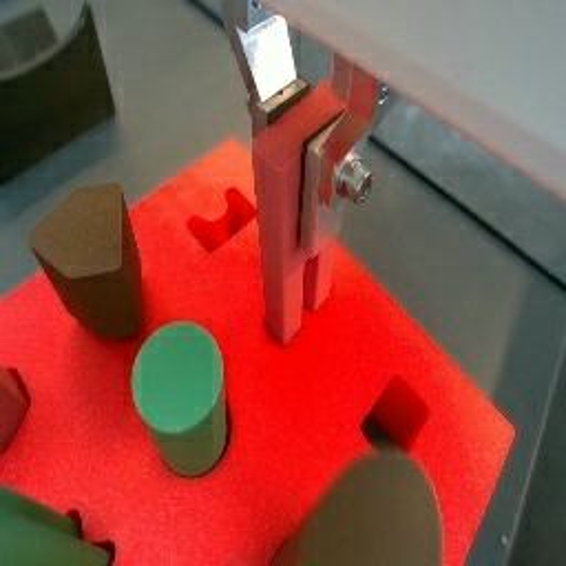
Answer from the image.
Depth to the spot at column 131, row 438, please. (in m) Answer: 0.157 m
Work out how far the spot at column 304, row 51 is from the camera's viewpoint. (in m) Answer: 0.380 m
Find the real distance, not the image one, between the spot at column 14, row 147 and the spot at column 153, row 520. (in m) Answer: 0.265 m
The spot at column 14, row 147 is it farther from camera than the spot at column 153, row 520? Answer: Yes
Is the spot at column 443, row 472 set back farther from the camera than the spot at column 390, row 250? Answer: No
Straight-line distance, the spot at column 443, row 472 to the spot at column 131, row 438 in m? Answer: 0.145 m
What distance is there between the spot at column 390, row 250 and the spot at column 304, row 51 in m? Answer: 0.202 m
